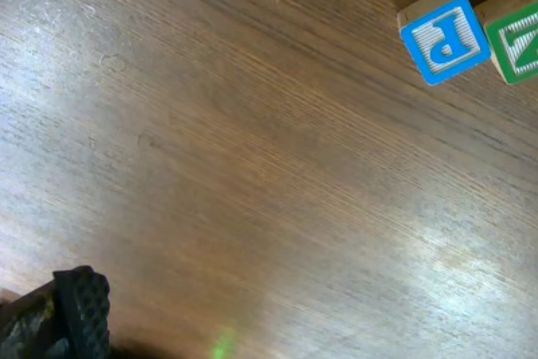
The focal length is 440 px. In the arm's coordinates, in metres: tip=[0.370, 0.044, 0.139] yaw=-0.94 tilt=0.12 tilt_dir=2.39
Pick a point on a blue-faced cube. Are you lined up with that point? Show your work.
Blue-faced cube: at (437, 23)
Spot straight below the gripper: (356, 68)
Offset right in the picture ~ 0.033 m
Offset up in the picture ~ 0.032 m
Picture right, in the arm's axes = (cos(yaw), sin(yaw)) = (cos(-0.94), sin(-0.94)) = (0.590, -0.808)
Picture up, in the arm's axes = (-sin(yaw), cos(yaw)) = (0.808, 0.590)
Move = offset right * picture right + offset up * picture up = 0.033 * (0.590, -0.808) + 0.032 * (0.808, 0.590) = (0.045, -0.008) m
New position = tip + move = (0.370, 0.044) + (0.045, -0.008) = (0.415, 0.036) m
Length of the move = sqrt(0.045**2 + (-0.008)**2) = 0.046 m
Lined up (within 0.02 m)? 0.046 >= 0.02, so no
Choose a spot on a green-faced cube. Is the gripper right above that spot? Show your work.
Green-faced cube: at (521, 16)
Spot straight below the gripper: (356, 68)
Offset right in the picture ~ 0.066 m
Offset up in the picture ~ 0.036 m
Picture right, in the arm's axes = (cos(yaw), sin(yaw)) = (cos(-0.94), sin(-0.94)) = (0.590, -0.808)
Picture up, in the arm's axes = (-sin(yaw), cos(yaw)) = (0.808, 0.590)
Move = offset right * picture right + offset up * picture up = 0.066 * (0.590, -0.808) + 0.036 * (0.808, 0.590) = (0.068, -0.032) m
New position = tip + move = (0.370, 0.044) + (0.068, -0.032) = (0.438, 0.012) m
Length of the move = sqrt(0.068**2 + (-0.032)**2) = 0.075 m
Lined up (within 0.02 m)? 0.075 >= 0.02, so no
